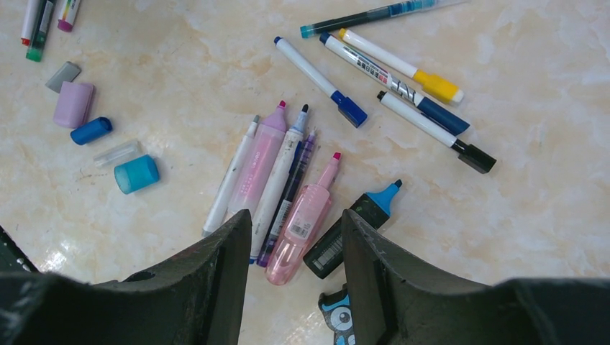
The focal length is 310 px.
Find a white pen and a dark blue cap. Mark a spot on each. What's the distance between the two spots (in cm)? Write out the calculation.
White pen: at (227, 185), depth ≈ 25.8 cm
Dark blue cap: at (357, 116), depth ≈ 25.0 cm
Offset in the image plane ≈ 11.9 cm
Depth offset = 25.8 − 25.0 = 0.8 cm
Total distance = √(offset in the image plane² + depth offset²) = √(11.9² + 0.8²) = 11.9 cm
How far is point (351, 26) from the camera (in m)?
0.268
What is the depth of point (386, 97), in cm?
25.1
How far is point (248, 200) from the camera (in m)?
0.254
